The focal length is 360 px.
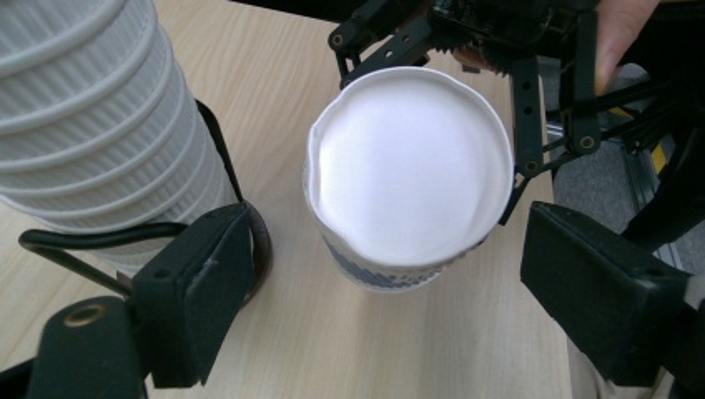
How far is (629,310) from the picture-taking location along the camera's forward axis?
0.062 m

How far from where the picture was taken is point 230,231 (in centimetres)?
8.4

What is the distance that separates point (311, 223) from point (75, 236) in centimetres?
17.5

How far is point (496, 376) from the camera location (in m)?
0.251

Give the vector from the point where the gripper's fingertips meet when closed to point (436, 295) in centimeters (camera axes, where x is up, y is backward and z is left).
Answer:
(-6.6, -16.4, -5.4)

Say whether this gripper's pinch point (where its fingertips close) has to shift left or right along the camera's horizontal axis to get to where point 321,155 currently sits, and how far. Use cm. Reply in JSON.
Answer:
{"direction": "left", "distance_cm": 1.8}

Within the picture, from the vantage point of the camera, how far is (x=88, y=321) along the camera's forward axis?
6.0 cm

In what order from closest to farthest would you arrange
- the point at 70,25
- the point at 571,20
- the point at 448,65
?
the point at 70,25, the point at 571,20, the point at 448,65

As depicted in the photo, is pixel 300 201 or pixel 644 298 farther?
pixel 300 201

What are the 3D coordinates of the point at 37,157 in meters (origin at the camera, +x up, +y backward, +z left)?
(0.012, -0.101, 0.090)

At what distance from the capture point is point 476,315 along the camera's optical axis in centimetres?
27.2

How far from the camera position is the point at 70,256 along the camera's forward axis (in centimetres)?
17.3

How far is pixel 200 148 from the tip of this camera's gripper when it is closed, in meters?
0.094

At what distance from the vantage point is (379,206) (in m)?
0.096

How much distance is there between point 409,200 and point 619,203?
4.347 feet

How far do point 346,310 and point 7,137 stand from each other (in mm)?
215

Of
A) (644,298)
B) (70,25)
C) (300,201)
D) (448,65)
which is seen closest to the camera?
(644,298)

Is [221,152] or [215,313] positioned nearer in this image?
[215,313]

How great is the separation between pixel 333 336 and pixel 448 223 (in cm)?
18.9

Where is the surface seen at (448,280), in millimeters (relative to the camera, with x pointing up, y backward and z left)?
(-63, -284, -75)

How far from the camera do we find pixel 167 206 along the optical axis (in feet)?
0.488

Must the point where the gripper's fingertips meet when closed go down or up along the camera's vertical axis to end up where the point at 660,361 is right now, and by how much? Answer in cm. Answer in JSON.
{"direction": "down", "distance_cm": 2.1}

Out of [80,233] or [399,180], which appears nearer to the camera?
[399,180]

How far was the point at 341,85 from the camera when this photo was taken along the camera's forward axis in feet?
0.570

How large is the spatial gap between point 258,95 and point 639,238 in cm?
51.8

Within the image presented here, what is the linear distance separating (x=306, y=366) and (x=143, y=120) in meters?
0.192

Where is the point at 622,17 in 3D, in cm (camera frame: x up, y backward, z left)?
(7.2, -14.2, -10.7)
